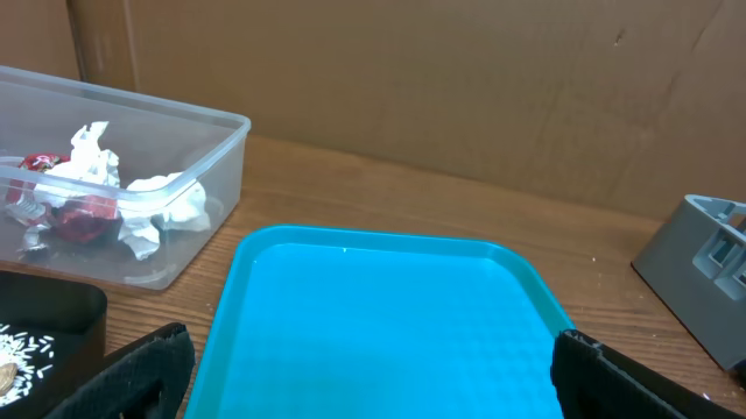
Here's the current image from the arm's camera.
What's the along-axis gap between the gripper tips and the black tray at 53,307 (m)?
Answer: 0.122
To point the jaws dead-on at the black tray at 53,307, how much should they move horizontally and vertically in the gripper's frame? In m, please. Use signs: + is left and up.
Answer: [+0.212, -0.094]
